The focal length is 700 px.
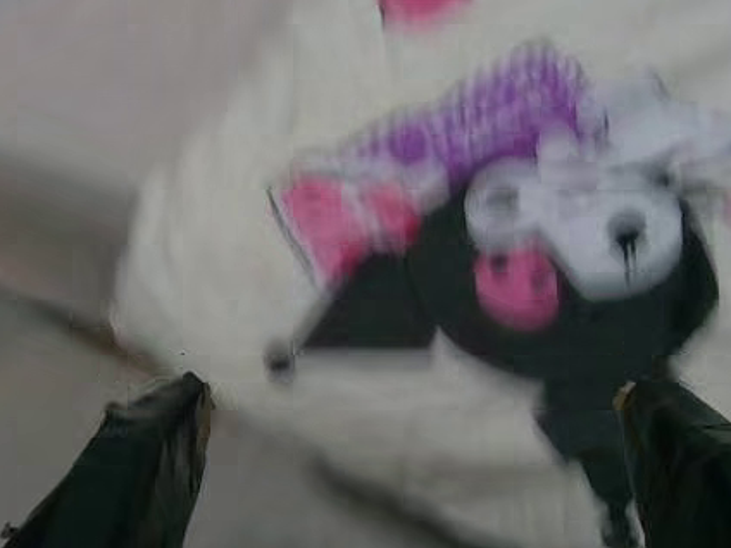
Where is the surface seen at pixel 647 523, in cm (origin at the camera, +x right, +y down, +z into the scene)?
(3.9, 3.5, 9.7)

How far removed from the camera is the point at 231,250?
0.394m

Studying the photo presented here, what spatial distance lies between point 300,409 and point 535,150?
0.610 ft

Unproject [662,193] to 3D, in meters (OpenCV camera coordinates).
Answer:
(0.147, -0.039, 0.355)

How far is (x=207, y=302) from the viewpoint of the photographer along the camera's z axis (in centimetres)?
38.7

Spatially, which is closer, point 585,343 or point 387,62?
point 585,343

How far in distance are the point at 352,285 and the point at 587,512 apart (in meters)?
0.161

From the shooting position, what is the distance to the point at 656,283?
0.332 metres

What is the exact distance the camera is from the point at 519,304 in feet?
1.116

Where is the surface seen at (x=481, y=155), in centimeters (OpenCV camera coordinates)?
(6.2, -6.4, 38.6)

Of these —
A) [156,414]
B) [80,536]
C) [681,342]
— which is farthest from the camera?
[681,342]

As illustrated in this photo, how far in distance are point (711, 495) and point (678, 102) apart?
356 millimetres

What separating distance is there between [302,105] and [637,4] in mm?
212

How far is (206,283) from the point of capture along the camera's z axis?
39.1cm

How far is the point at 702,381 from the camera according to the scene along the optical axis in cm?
31.8

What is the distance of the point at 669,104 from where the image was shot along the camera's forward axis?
15.29 inches

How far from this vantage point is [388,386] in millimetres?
349

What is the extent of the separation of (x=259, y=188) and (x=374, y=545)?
54.3 centimetres

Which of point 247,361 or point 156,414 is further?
point 247,361

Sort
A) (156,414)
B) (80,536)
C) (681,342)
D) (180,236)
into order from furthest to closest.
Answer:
1. (180,236)
2. (681,342)
3. (156,414)
4. (80,536)

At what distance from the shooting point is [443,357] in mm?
344

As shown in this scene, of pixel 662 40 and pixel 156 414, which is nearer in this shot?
pixel 156 414

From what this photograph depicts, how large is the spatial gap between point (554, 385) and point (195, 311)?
0.643 ft
